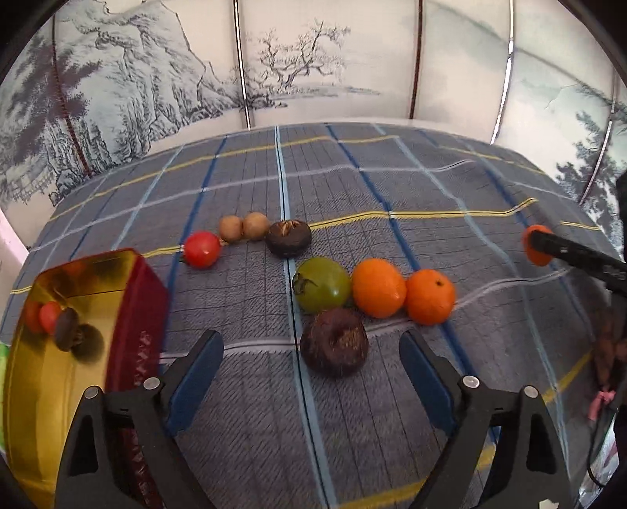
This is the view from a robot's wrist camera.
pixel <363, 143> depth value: 36.6 centimetres
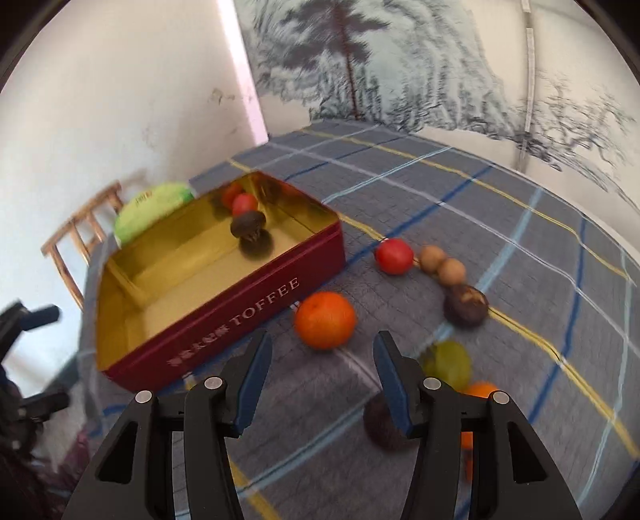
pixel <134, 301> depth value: 23.3 centimetres
